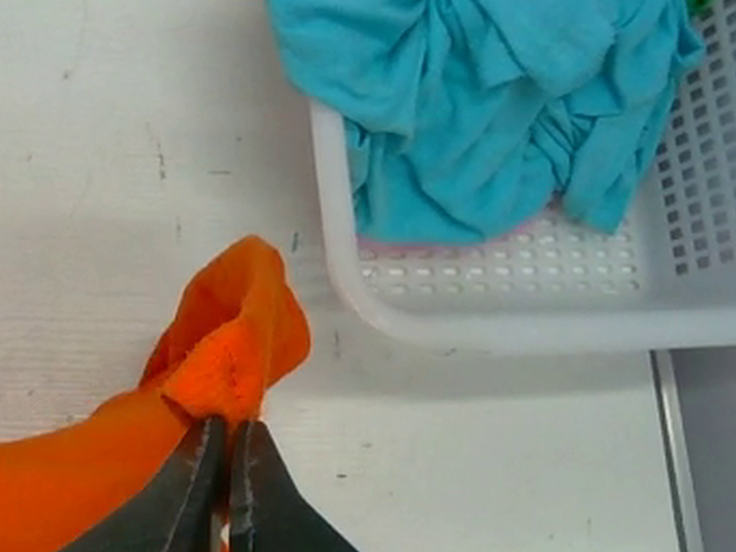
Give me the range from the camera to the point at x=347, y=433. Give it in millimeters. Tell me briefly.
433 millimeters or so.
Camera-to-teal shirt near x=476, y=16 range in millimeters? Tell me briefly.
I'd estimate 393 millimeters.
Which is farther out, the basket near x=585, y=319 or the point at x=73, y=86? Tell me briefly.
The farther one is the point at x=73, y=86.
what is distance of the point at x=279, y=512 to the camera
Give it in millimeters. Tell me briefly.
Depth: 98 millimeters.
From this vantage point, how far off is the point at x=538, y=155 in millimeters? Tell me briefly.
460 millimeters.
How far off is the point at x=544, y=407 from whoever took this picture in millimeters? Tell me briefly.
Somewhere near 472 millimeters.
